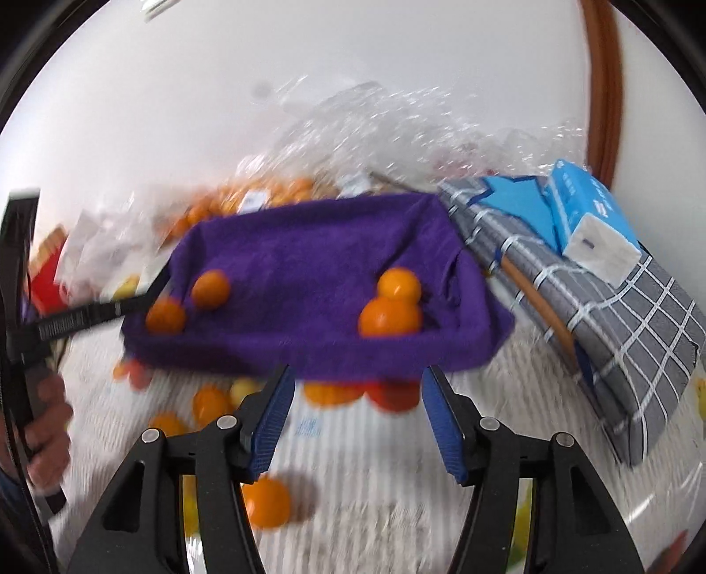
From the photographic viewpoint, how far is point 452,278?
20.6cm

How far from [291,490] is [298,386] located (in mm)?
76

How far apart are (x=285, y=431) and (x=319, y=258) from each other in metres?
0.18

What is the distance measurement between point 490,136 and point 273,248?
379 mm

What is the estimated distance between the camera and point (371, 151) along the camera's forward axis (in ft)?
1.18

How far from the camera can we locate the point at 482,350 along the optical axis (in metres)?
0.16

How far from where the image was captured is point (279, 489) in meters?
0.12

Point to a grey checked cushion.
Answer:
(595,305)

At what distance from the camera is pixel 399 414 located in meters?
0.16

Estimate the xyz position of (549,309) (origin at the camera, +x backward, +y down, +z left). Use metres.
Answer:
(-0.168, 0.007, -0.144)

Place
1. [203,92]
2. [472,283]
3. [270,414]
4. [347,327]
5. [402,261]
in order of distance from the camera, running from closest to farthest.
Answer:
[270,414], [472,283], [347,327], [402,261], [203,92]

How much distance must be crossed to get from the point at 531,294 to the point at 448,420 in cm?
15.9

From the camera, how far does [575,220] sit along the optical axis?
7.19 inches

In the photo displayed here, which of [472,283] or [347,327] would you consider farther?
[347,327]

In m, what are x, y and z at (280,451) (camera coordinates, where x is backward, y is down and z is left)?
(-0.153, 0.098, 0.051)

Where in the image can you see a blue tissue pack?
[591, 212]

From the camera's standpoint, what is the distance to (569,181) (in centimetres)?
20.8

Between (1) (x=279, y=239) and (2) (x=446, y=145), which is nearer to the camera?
(1) (x=279, y=239)

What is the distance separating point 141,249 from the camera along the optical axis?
399mm
